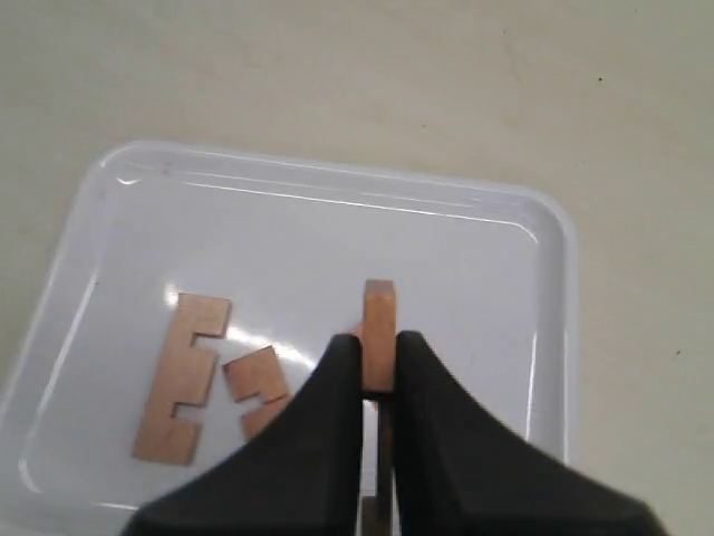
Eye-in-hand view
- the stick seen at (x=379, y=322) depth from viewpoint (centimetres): 11.3
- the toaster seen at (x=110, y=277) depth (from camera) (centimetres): Not visible
